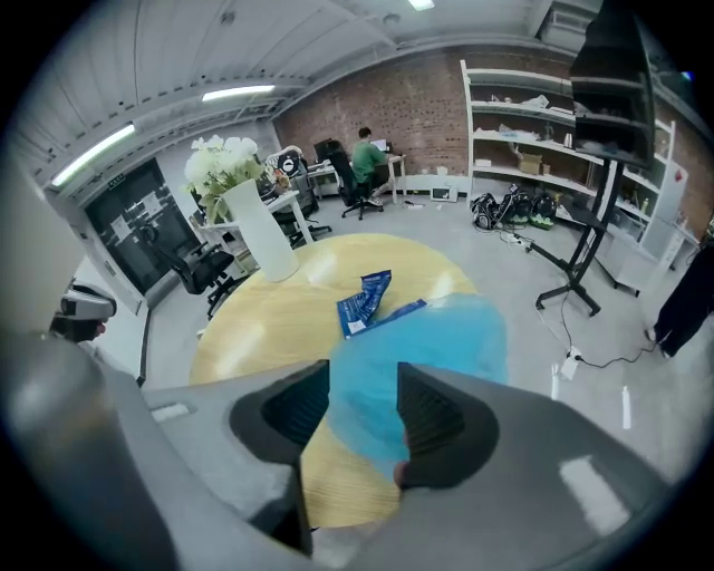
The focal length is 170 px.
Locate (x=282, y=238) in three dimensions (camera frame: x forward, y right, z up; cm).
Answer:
(37.1, -18.6, 10.3)

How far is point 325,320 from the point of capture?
28.2 cm

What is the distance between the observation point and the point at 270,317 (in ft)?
1.04

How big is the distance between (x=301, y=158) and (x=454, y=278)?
7.563 feet

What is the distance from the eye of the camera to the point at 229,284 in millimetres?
1647

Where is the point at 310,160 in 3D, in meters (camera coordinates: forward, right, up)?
(3.600, -1.272, 3.052)

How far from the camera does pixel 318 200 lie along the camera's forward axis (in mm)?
4041

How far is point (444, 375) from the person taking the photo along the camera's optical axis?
73 millimetres

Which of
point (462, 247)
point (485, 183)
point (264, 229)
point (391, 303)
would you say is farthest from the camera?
point (485, 183)

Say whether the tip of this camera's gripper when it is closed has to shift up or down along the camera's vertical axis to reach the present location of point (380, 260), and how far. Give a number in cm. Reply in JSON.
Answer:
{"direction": "up", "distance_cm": 10.0}

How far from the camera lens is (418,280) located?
29.9 cm

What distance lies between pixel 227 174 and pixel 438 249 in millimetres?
1687

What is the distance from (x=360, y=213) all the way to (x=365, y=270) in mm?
2366

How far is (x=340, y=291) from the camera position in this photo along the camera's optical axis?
32.6 cm

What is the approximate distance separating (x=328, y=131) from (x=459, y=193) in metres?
3.00

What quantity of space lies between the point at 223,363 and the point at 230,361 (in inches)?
0.77

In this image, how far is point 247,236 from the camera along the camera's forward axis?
1.082ft

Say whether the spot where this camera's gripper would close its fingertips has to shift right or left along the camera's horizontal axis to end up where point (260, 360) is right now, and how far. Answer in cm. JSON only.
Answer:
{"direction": "left", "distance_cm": 16.3}

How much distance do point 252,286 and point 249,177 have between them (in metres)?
0.28

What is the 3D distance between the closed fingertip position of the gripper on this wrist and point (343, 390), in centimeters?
10.6

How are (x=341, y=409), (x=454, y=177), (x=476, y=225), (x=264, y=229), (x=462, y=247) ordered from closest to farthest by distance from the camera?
(x=341, y=409) < (x=264, y=229) < (x=462, y=247) < (x=476, y=225) < (x=454, y=177)

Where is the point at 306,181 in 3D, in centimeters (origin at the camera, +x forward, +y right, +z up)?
(179.5, -66.2, 120.5)

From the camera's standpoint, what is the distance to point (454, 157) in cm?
222.6

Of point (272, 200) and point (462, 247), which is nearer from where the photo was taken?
point (272, 200)

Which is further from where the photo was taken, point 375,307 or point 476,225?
point 476,225

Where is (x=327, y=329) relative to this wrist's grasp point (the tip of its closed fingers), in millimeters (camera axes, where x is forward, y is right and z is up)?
(159, -48, -25)

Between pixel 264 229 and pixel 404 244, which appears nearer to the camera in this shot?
pixel 264 229
